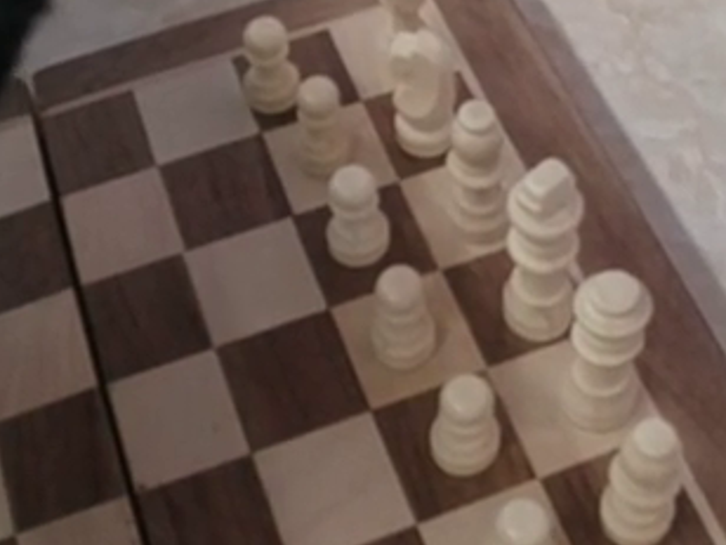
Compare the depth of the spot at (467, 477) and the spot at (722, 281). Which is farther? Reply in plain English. Measured from the camera, the farther of the spot at (467, 477) and the spot at (722, 281) is the spot at (722, 281).
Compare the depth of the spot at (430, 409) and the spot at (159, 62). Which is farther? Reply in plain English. Measured from the camera, the farther of the spot at (430, 409) and the spot at (159, 62) is the spot at (159, 62).
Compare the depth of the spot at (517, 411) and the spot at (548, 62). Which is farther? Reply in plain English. Measured from the camera, the farther of the spot at (517, 411) and the spot at (548, 62) is the spot at (548, 62).
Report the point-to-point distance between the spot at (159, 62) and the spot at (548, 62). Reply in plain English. distance from the spot at (159, 62) to the spot at (548, 62) is roughly 11.3 cm
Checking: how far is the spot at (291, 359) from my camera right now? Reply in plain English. Seen from the camera, the spot at (291, 359) lies at a depth of 29.1 cm.
